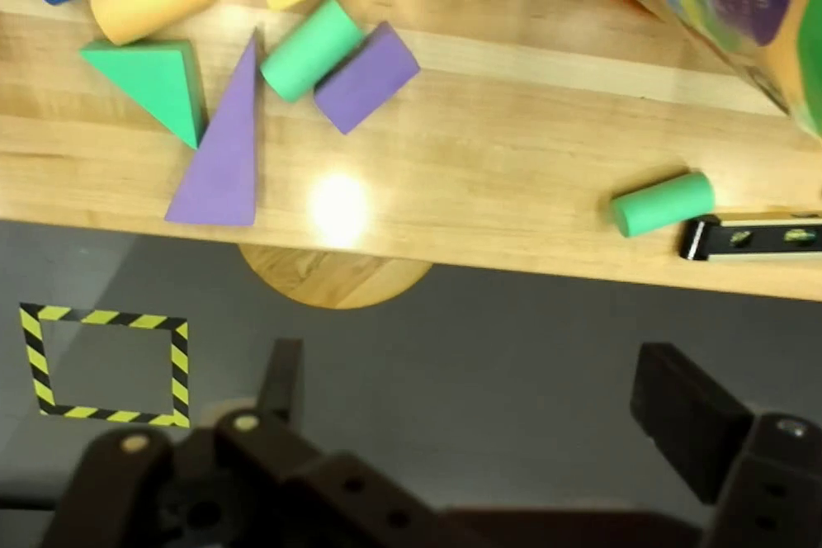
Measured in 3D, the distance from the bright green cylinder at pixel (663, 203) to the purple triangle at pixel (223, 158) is 0.37 meters.
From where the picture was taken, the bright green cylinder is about 0.51 meters away.
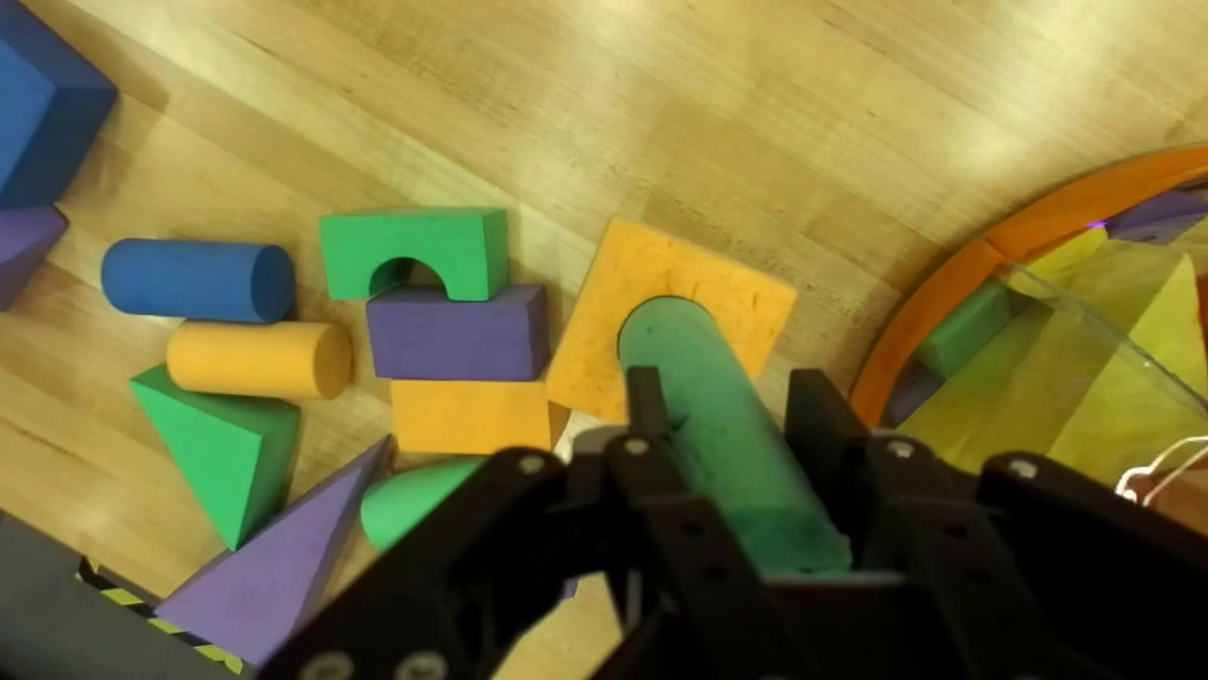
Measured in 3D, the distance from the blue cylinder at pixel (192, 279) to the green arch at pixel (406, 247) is 0.11 meters.
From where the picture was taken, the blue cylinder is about 0.32 meters away.
